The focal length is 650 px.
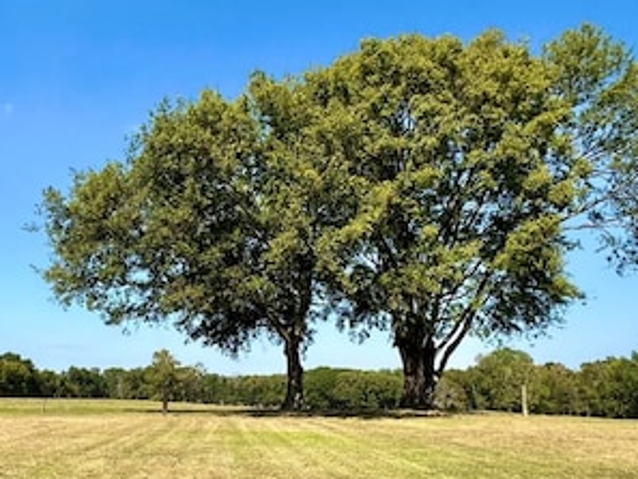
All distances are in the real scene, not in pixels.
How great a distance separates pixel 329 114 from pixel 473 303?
8.14 metres

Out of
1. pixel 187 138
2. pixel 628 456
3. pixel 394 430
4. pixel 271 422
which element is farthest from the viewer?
pixel 187 138

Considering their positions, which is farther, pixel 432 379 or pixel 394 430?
pixel 432 379

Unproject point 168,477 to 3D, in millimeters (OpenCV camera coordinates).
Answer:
(-1942, 3076, 7964)

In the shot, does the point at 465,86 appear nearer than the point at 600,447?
No

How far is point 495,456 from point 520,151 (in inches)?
538

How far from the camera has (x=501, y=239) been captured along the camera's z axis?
956 inches

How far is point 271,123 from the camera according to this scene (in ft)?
85.8

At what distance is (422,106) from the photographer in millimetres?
22915

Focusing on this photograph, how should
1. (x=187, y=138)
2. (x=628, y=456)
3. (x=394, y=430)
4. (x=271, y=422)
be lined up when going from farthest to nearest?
1. (x=187, y=138)
2. (x=271, y=422)
3. (x=394, y=430)
4. (x=628, y=456)

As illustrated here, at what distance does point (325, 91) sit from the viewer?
2595 cm

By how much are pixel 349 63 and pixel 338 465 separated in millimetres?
18659

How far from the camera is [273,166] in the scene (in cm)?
2382

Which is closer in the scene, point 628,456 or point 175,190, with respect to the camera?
point 628,456

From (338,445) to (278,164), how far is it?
1307cm

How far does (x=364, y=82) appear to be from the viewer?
25.1 meters

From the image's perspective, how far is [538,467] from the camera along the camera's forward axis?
9412mm

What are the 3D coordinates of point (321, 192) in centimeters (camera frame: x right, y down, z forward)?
(-5, -148, 2233)

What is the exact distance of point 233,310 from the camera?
2534 centimetres

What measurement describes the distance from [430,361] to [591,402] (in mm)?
64702

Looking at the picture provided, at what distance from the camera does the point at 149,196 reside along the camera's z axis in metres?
24.2

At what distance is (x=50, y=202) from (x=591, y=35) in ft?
68.5

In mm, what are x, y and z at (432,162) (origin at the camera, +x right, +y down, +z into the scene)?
(3639, -2462, 23328)
